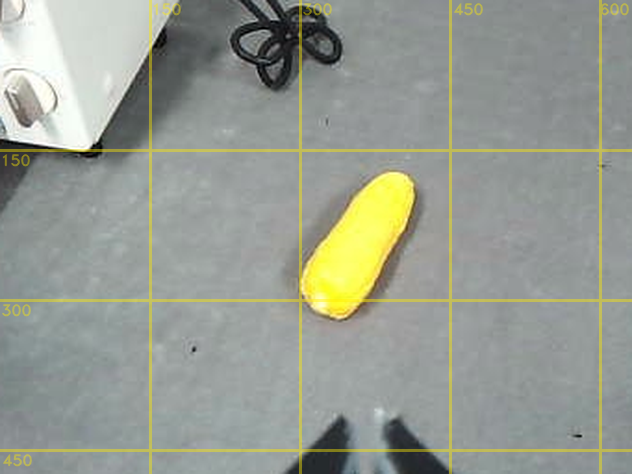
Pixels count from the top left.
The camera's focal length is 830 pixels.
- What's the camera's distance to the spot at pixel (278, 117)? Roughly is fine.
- 688 mm
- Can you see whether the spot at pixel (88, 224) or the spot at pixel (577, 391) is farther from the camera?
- The spot at pixel (88, 224)
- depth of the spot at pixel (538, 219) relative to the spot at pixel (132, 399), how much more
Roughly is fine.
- 91 mm
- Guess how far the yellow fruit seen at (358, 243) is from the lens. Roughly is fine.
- 548 mm
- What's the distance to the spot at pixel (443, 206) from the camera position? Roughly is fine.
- 620 mm
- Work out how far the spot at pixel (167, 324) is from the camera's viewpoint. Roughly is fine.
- 554 mm
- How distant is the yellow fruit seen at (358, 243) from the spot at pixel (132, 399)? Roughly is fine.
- 172 mm
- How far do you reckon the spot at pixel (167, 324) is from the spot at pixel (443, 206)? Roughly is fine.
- 219 mm
